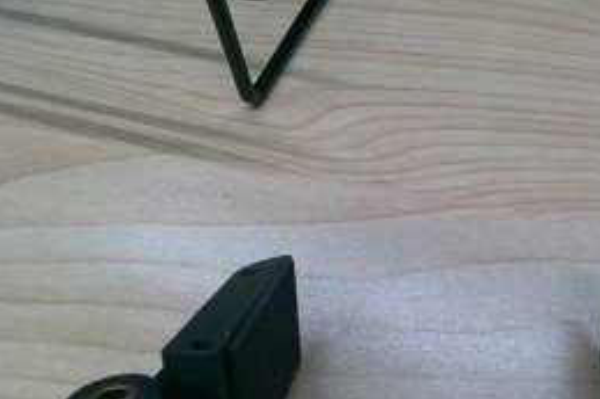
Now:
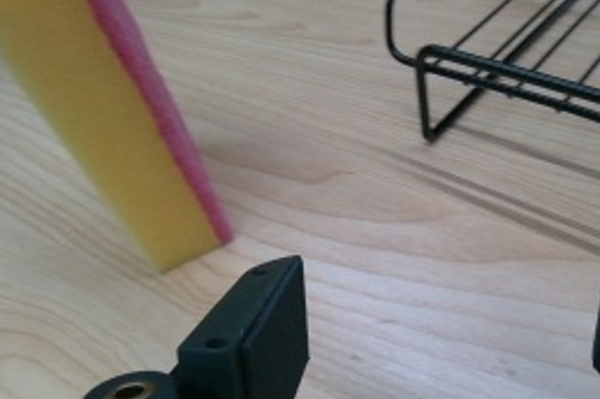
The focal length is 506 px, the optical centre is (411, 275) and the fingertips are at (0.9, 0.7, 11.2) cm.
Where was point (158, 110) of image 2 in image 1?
out of view
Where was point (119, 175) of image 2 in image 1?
out of view
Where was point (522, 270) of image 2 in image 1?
[39, 186]
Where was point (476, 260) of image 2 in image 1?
out of view
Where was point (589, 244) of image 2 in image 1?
[139, 136]
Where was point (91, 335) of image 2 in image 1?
out of view
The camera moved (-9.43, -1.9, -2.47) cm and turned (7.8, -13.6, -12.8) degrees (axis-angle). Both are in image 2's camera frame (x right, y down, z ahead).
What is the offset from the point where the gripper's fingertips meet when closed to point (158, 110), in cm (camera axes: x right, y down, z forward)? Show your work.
Match in image 1: out of view, so can't triangulate
Estimated depth ~ 14.5 cm
Right of the camera = (x - centre x) * depth / focal length = (158 - 411) * 14.5 / 506 = -7.2 cm
Down from the camera = (y - centre y) * depth / focal length = (110 - 275) * 14.5 / 506 = -4.7 cm
From the fingertips = (right, down, depth) - fingertips = (-7.2, -4.7, 14.5) - (0.9, 0.7, 11.2) = (-8.1, -5.4, 3.3) cm
Between the fingers? no
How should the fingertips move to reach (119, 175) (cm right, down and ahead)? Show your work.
Match in image 1: out of view, so can't triangulate
Estimated depth ~ 15.1 cm
Right of the camera = (x - centre x) * depth / focal length = (119 - 411) * 15.1 / 506 = -8.7 cm
Down from the camera = (y - centre y) * depth / focal length = (175 - 275) * 15.1 / 506 = -3.0 cm
From the fingertips = (right, down, depth) - fingertips = (-8.7, -3.0, 15.1) - (0.9, 0.7, 11.2) = (-9.6, -3.7, 3.9) cm
Between the fingers? no
